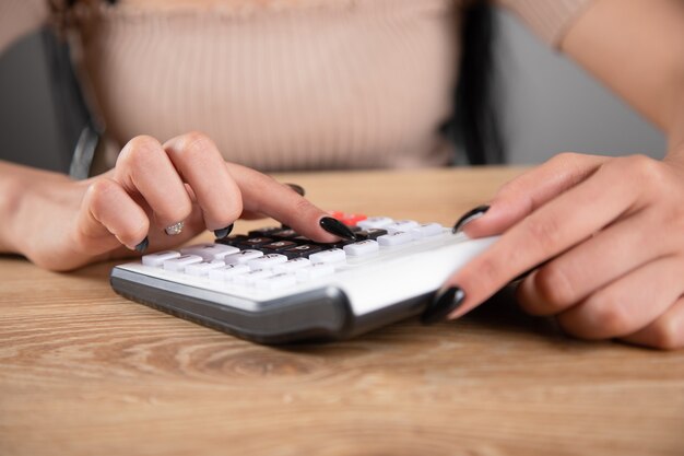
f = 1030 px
the spot at pixel (672, 308) depth (from camera) ... 406 mm
farther from lens, the calculator key at pixel (210, 250) or the calculator at pixel (301, 278) ... the calculator key
proximity winner the gray calculator base vs the calculator keypad ... the gray calculator base
